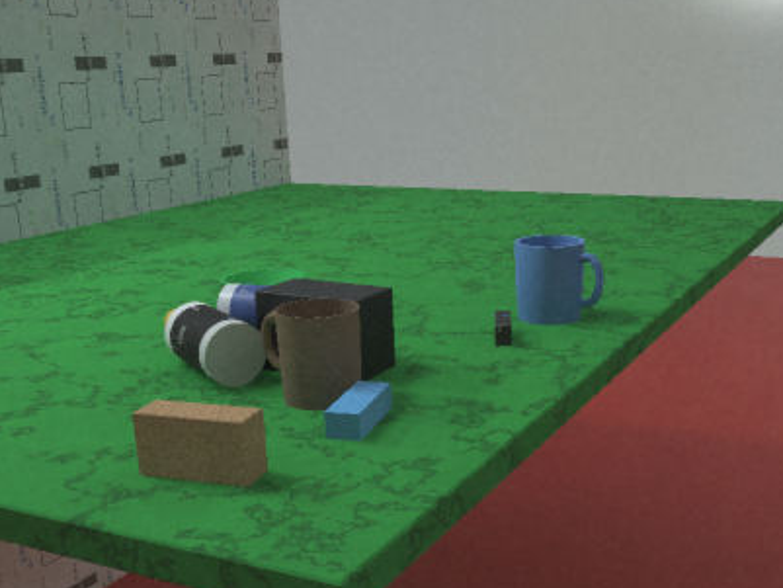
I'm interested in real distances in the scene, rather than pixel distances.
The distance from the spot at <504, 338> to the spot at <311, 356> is 263 mm.
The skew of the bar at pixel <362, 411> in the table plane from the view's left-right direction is 72 deg.
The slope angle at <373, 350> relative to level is 90 deg.
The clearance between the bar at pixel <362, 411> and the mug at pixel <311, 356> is 7 mm.
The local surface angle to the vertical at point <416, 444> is 90 deg.
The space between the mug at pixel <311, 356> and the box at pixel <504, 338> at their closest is 189 mm.
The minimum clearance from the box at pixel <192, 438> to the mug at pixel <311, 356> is 131 mm.
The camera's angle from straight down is 77 deg.
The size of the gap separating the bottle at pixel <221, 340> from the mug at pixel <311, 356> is 9 mm.
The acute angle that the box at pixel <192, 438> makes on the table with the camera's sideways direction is 21 deg.
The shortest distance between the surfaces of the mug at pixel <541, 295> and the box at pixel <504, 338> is 34 mm.
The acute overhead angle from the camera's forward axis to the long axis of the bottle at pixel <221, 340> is 30 deg.
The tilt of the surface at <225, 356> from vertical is 0 deg.
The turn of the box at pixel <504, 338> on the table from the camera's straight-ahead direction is 6 deg.
